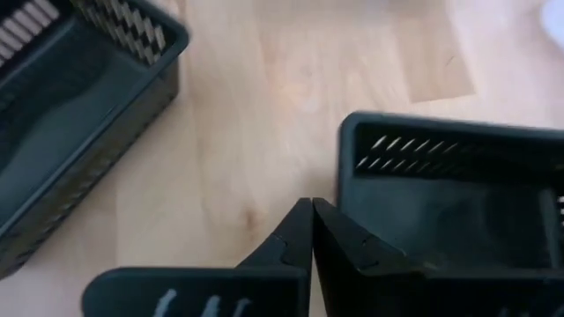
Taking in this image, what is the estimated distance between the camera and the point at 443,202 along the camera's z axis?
0.523ft

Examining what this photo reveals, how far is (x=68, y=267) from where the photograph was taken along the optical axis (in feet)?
0.46

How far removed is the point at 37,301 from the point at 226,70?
0.15m

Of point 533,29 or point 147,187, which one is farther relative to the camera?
point 533,29

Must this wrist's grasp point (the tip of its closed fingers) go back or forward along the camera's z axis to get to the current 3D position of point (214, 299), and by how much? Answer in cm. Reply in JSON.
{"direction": "back", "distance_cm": 7.3}

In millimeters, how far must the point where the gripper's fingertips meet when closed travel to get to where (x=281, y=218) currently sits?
48

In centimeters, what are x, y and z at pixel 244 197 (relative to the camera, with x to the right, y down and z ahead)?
(-2.1, 2.0, 15.5)

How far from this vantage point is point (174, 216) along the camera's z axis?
15.0cm

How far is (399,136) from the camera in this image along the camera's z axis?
0.390 ft

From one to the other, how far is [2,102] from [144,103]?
10.0 cm

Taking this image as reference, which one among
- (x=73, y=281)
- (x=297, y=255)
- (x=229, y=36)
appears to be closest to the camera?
(x=297, y=255)

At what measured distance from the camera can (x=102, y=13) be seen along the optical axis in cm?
14.9

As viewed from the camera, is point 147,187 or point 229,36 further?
point 229,36

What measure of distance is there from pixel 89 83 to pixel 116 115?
0.250 feet

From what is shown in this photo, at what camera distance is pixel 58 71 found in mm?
165

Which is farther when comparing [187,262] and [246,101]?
[246,101]

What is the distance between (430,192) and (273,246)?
0.13m

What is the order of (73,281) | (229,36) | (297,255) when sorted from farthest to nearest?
(229,36), (73,281), (297,255)

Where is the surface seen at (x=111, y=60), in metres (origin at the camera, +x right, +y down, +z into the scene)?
(-0.102, -0.060, 0.169)

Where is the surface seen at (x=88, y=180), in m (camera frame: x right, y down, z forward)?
(-0.093, 0.010, 0.135)

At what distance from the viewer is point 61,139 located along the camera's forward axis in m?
0.16

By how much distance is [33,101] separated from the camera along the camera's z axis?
0.16 metres

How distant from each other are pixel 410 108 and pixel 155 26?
14.6 cm

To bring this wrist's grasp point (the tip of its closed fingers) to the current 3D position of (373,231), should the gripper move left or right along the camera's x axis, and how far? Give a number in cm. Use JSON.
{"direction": "right", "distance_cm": 3.8}

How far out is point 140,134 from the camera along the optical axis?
0.511ft

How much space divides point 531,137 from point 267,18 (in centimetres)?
15.6

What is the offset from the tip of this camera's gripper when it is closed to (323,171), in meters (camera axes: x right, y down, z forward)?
(0.013, -0.012, 0.053)
